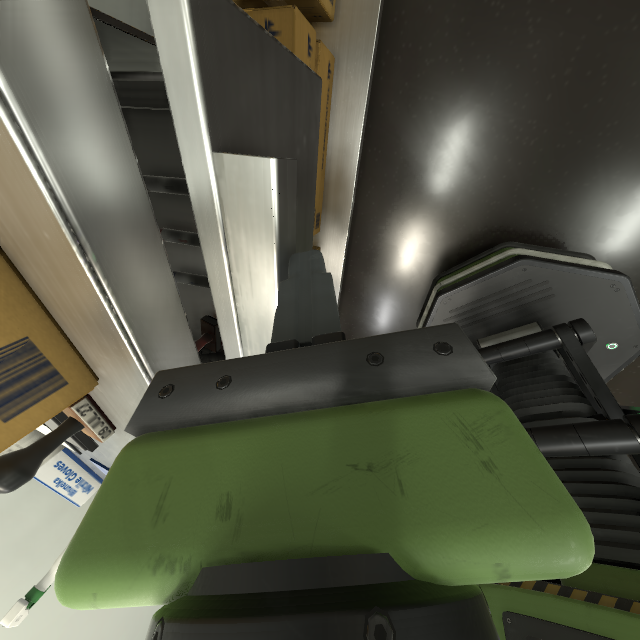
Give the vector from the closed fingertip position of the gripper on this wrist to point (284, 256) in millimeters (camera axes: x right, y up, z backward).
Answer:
(-14, 5, 15)

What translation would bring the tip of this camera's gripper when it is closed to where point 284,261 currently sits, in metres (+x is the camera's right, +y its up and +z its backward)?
(-0.014, 0.003, 0.014)

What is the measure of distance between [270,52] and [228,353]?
0.194m

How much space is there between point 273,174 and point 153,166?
27.0cm

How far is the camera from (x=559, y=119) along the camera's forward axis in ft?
1.976

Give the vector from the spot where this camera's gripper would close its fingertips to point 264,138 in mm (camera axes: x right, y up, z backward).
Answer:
(-28, 80, 8)

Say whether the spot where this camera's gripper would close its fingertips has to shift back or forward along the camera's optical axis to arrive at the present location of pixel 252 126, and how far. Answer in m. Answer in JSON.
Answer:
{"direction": "back", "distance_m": 0.020}

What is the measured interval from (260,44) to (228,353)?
0.626 ft

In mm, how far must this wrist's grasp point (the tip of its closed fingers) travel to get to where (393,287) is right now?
913

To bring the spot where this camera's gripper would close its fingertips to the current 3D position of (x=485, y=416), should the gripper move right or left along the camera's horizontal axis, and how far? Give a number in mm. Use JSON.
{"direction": "right", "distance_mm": 40}

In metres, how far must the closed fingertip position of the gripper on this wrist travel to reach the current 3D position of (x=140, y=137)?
0.285

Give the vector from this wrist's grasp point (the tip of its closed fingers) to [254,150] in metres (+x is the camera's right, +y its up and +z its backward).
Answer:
(-0.032, 0.069, 0.013)

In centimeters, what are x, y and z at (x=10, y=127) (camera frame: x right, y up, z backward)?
(-10.9, 6.8, -8.1)

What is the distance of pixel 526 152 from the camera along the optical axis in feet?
2.144

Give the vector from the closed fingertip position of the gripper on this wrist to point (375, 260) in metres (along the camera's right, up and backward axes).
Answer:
(0.238, 0.217, -0.813)

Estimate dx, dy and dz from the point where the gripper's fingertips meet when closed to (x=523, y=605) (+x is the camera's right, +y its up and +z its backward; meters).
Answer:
(0.243, -0.364, -0.118)

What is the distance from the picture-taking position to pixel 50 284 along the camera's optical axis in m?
0.132

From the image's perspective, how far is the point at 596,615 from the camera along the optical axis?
23.5cm

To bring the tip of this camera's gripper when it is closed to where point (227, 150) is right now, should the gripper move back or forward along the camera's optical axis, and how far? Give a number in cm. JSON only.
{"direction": "back", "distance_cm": 3.2}

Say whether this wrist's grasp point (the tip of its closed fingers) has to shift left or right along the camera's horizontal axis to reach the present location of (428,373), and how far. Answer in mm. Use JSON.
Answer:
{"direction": "right", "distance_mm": 33}
